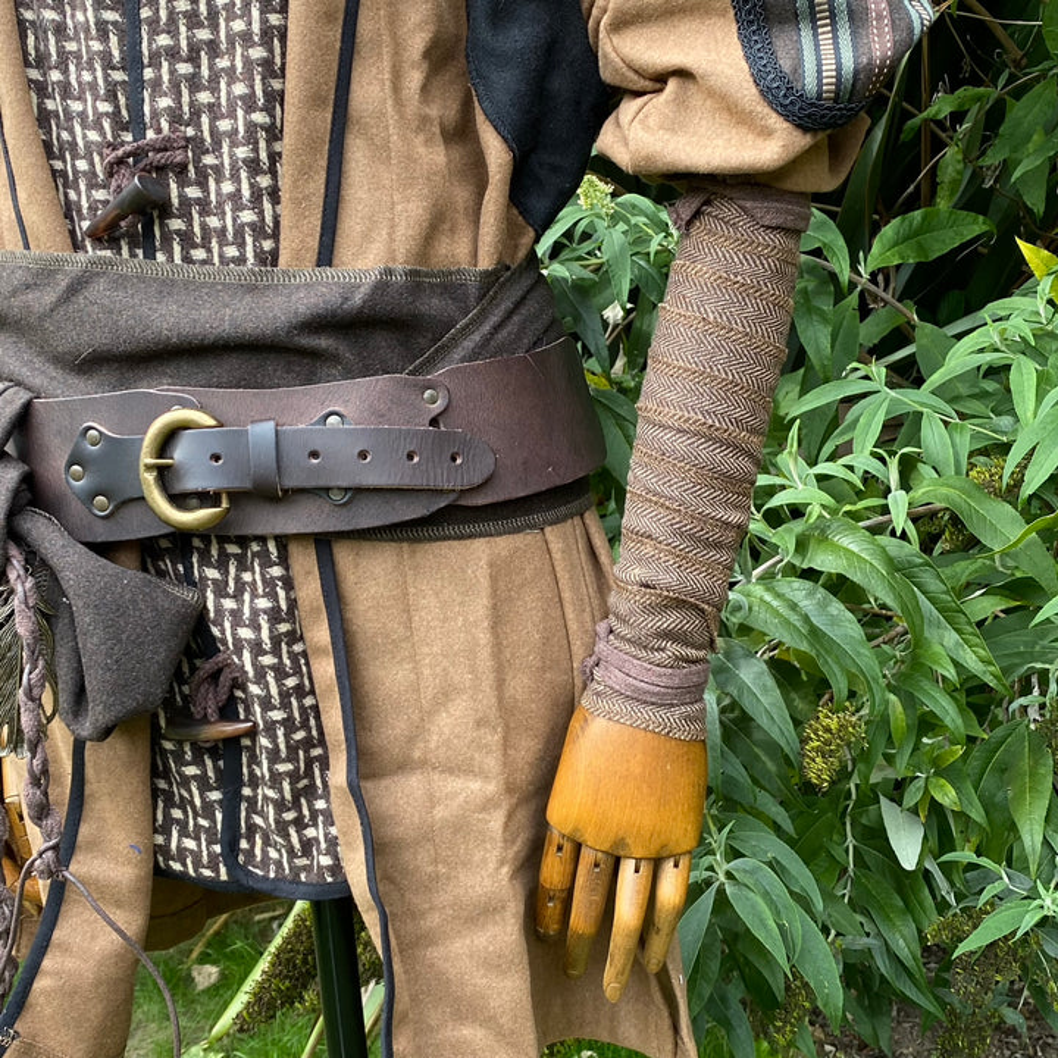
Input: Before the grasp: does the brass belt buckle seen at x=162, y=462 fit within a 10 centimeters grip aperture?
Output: Yes.
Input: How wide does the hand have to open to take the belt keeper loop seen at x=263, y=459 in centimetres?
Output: 1.6
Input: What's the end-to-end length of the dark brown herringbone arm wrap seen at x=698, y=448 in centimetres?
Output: 32.4
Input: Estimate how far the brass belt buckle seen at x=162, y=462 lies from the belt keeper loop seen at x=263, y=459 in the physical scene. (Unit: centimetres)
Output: 5.9
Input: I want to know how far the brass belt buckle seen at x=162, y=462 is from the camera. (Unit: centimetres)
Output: 105.2
